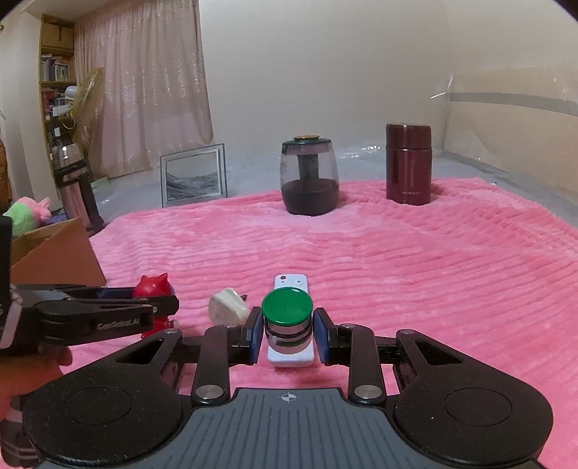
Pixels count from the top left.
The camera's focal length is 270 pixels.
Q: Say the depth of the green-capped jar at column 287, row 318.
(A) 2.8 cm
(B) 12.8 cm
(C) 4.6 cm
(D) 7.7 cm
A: (B)
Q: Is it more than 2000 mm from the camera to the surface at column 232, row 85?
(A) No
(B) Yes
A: (A)
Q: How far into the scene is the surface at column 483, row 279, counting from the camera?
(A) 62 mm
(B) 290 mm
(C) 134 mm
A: (B)
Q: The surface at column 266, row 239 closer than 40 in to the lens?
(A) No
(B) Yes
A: (B)
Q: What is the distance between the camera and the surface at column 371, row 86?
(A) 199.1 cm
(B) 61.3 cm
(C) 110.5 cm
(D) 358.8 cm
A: (C)
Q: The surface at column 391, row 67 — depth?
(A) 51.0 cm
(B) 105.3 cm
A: (B)
